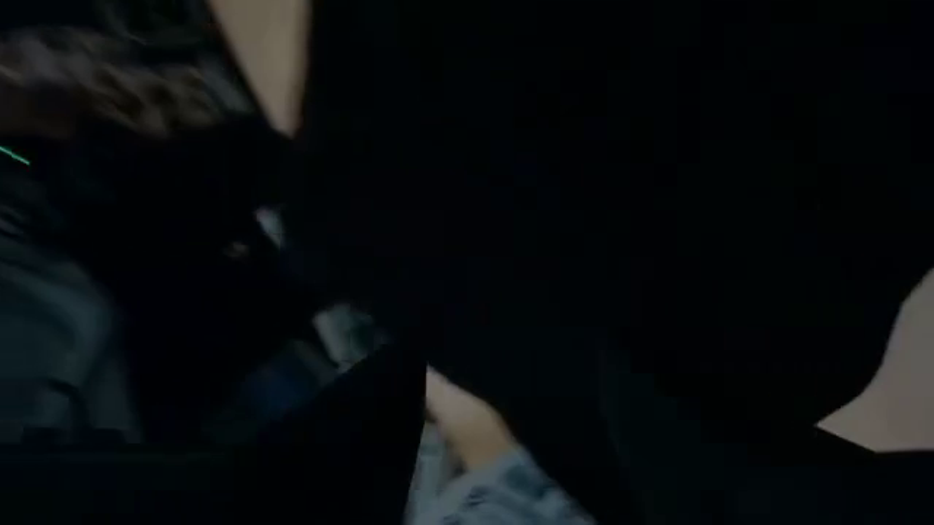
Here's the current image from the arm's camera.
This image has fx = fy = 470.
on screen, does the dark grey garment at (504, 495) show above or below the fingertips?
below
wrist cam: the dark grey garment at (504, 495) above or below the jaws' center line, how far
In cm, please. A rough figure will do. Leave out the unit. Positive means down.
13
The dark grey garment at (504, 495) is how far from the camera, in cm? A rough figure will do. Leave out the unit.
23
